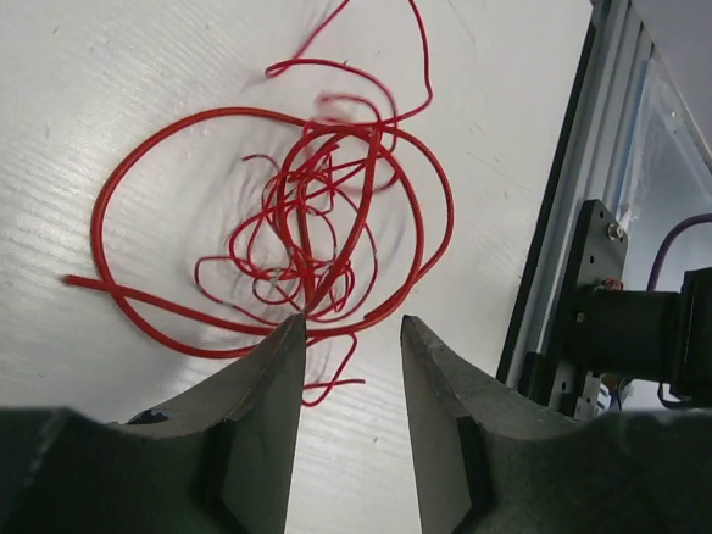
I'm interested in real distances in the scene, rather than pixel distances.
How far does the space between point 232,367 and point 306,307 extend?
106mm

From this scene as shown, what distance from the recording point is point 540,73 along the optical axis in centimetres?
33.8

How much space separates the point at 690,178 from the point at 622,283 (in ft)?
0.819

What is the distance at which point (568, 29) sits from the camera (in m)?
0.365

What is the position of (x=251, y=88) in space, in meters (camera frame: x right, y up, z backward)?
(-0.043, 0.073, -0.197)

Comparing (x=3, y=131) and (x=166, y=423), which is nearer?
(x=166, y=423)

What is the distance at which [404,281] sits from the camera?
0.823 feet

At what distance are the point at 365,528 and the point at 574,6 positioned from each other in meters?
0.397

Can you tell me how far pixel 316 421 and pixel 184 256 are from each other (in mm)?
94

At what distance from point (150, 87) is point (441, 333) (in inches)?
7.37

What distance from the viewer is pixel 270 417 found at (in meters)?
0.091

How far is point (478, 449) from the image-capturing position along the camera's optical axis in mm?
56

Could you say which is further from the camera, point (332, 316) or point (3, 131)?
point (332, 316)

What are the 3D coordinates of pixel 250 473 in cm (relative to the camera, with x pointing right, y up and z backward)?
(-1.7, -3.3, -7.5)

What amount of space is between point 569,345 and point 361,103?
224mm

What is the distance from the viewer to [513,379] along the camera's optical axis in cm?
31.9

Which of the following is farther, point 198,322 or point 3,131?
point 198,322

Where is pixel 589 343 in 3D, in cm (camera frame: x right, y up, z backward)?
(16.1, -5.3, -32.7)

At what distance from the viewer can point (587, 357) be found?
0.330m

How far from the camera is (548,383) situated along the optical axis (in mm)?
324

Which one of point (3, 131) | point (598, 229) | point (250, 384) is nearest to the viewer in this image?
point (250, 384)

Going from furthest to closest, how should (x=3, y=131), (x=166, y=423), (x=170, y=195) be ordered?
(x=170, y=195)
(x=3, y=131)
(x=166, y=423)

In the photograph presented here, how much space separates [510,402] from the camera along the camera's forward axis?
0.080 meters
